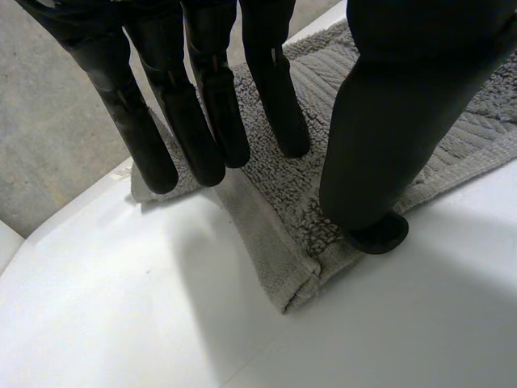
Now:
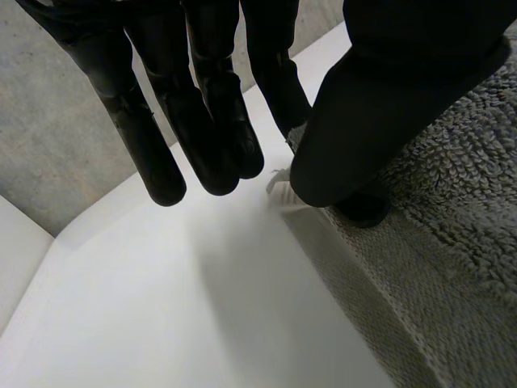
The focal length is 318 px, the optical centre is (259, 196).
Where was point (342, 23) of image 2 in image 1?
hidden
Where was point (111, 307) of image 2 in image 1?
[76, 255]
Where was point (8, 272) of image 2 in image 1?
out of view
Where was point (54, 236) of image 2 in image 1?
[25, 237]
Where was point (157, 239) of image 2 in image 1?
[115, 210]
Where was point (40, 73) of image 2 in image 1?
[14, 92]
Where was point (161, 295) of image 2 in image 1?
[114, 236]
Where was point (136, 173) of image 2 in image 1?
[102, 178]
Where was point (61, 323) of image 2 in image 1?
[35, 279]
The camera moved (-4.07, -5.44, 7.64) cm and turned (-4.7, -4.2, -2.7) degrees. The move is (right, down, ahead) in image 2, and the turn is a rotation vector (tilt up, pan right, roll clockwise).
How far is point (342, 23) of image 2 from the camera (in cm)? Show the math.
In image 1: hidden, so can't triangulate
Depth by eye ≈ 51.2 cm
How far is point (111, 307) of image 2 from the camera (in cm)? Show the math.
In image 1: (76, 255)
Lens distortion: small
Without the rotation = (76, 255) rotated by (4.7, 4.2, 2.7) degrees = (106, 219)
Shift in y = 219 - 307 = -88 px
Pixels from centre = 219 - 196 = 23 px
Depth = (focal length * move down - pixels from centre * move ahead) / shift = (318 * (-5.44) - 23 * 7.64) / (-88) = (-1729.92 - 175.72) / (-88) = -1905.64 / (-88) = 21.7 cm
